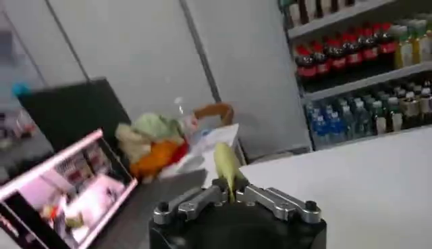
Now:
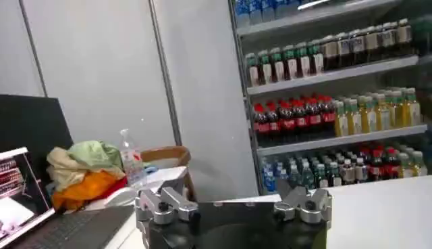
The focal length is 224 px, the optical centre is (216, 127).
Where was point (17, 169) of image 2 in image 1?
[101, 151]
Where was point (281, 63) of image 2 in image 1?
out of view
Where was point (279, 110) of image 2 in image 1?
[326, 49]
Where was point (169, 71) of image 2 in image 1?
[196, 25]
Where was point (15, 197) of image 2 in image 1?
[107, 174]
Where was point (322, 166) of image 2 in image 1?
[379, 103]
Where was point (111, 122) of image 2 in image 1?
[149, 89]
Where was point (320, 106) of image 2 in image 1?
[377, 36]
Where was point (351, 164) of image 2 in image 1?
[414, 97]
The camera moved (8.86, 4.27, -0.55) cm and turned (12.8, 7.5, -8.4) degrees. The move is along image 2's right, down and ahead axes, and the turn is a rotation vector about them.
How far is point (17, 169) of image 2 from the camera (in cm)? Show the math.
Match in image 1: (101, 151)
Lens distortion: small
Corrected for the turn = (101, 151) rotated by (-12.8, -7.5, 8.4) degrees = (48, 186)
Shift in x = 48 - 17 = 31 px
Pixels from centre = 48 - 216 = -168 px
Depth = (focal length * move right - pixels from centre * move ahead) / shift = (224 * 8.86 - (-168) * (-0.55)) / 31 = (1984.64 - 92.4) / 31 = 1892.24 / 31 = 61.0 cm
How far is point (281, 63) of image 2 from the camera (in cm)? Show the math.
Match in image 1: out of view, so can't triangulate
Depth ~ 123.9 cm
